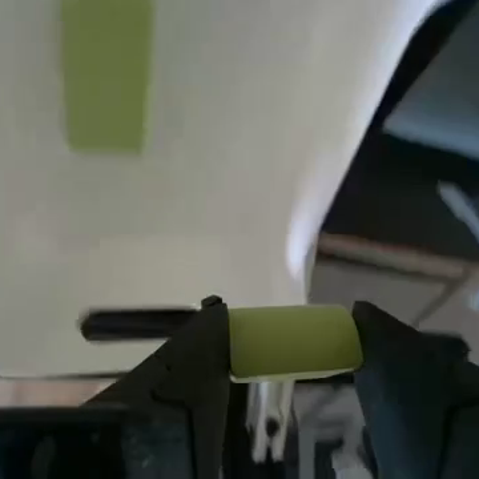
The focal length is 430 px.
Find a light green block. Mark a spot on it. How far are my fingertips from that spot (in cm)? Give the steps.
Where the fingertips would meet: at (292, 318), depth ≈ 11.0 cm
Light green block: at (294, 341), depth ≈ 9.8 cm
Ahead = object depth - fingertip depth = 9.8 - 11.0 = -1.2 cm
Right of the fingertips ≈ -0.1 cm
Down from the fingertips ≈ 0.3 cm
Total distance = √(ahead² + right² + down²) = √((-1.2)² + (-0.1)² + 0.3²) = 1.2 cm
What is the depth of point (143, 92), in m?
0.178
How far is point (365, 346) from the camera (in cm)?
9.1
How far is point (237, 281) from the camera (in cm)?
20.9
